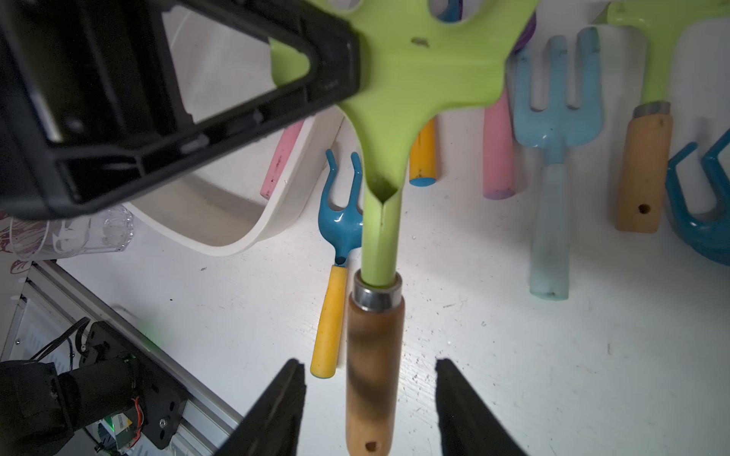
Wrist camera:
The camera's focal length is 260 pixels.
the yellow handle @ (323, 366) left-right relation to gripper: left
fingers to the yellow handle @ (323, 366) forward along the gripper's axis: 10.1 cm
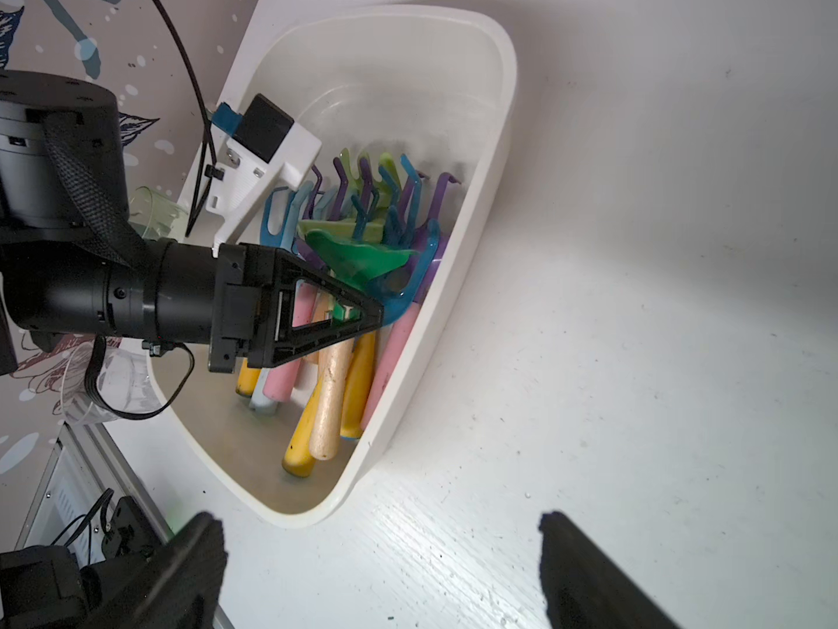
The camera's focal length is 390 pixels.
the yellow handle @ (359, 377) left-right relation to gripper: left
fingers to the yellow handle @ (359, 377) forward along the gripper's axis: 18.4 cm
